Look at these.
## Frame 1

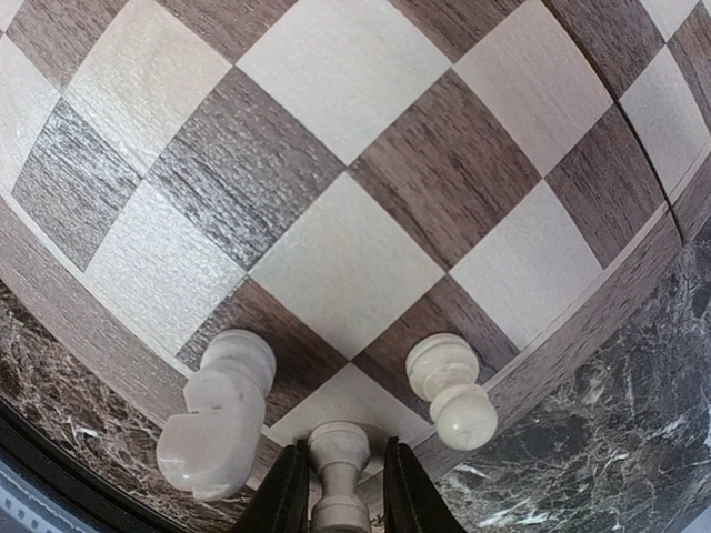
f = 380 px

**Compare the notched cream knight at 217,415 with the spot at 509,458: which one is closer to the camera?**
The notched cream knight at 217,415

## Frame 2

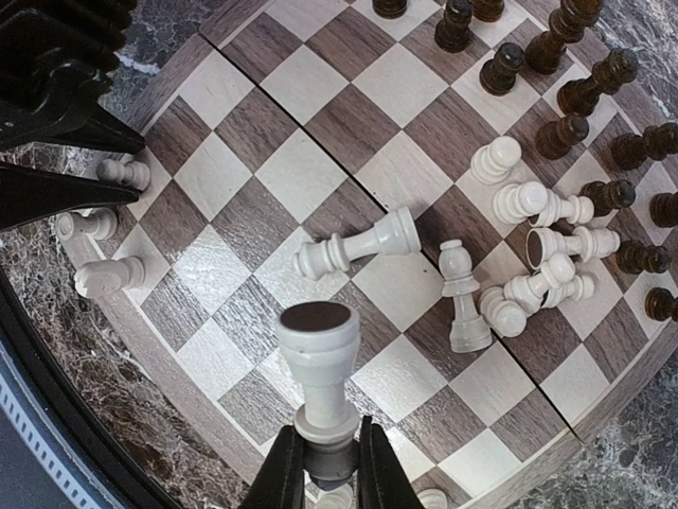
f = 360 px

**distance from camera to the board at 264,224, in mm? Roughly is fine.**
153 millimeters

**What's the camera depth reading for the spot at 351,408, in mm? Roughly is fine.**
82 millimeters

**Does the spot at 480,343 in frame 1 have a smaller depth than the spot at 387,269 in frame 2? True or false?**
True

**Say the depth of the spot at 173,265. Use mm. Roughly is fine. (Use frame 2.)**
162 millimeters

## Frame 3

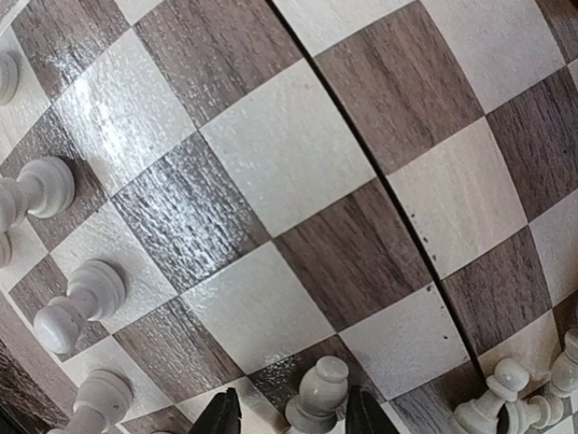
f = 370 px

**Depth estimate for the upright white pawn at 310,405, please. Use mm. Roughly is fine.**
87 millimeters

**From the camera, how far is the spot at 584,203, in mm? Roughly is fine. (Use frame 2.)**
119 millimeters

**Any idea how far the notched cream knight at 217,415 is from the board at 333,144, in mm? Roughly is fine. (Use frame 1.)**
53 millimeters

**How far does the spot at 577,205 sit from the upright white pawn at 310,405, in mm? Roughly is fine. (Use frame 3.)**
90 millimeters

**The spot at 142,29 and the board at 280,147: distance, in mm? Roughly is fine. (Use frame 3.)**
43 millimeters

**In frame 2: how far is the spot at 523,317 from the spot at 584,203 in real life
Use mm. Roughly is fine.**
55 millimeters

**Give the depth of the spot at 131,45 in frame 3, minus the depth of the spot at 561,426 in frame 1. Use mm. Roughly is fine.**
-55 millimeters

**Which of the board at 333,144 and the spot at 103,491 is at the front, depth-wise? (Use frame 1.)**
The board at 333,144

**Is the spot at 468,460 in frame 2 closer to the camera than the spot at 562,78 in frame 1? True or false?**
False

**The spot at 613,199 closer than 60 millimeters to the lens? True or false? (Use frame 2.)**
False

